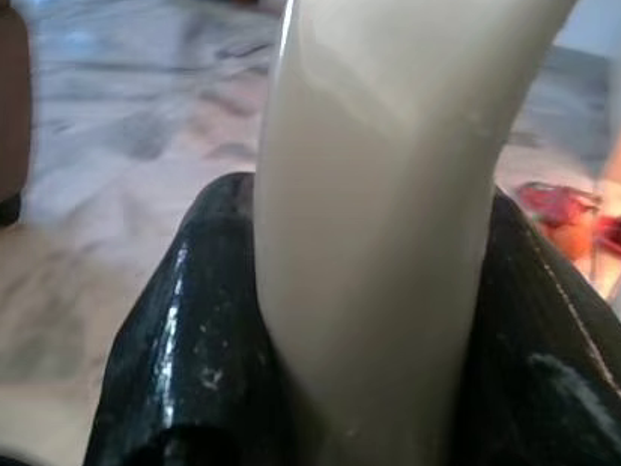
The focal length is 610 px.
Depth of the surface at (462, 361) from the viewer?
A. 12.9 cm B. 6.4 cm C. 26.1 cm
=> B
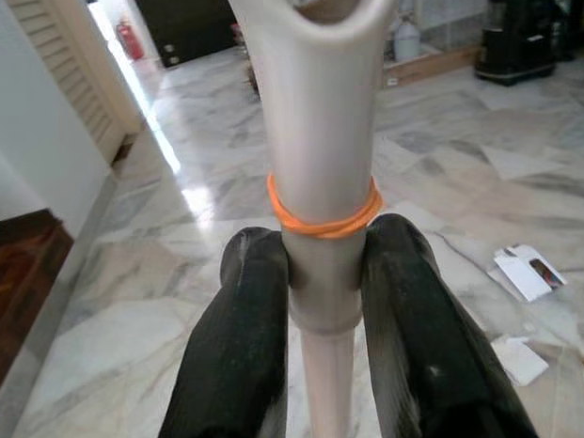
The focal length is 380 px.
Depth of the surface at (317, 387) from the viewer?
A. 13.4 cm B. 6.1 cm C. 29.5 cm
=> A
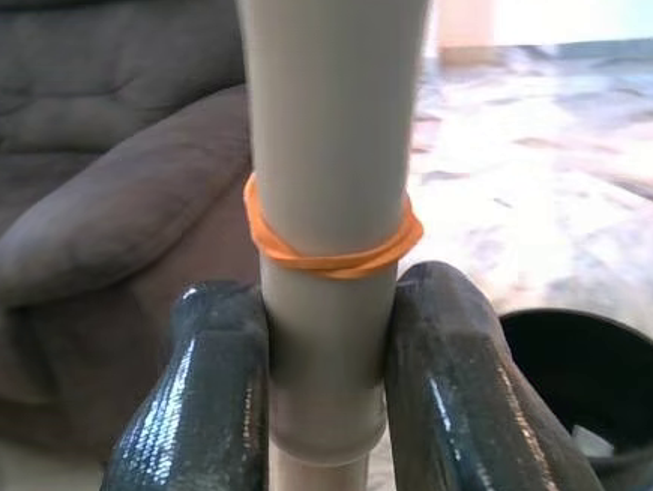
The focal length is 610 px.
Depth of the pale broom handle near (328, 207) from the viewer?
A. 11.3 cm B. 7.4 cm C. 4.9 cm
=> B
